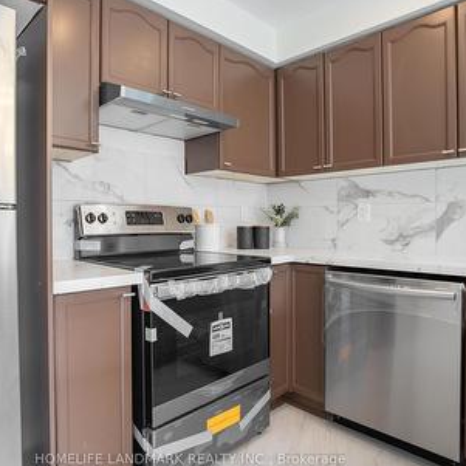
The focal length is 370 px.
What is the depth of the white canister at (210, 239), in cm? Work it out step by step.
Endpoints: (194, 237), (223, 237)
True span ≈ 18.1 cm
Apparent span = 223 - 194 = 29 px
Distance from the camera = focal length * true span / apparent span = 370 * 18.1 / 29 = 230.9 cm
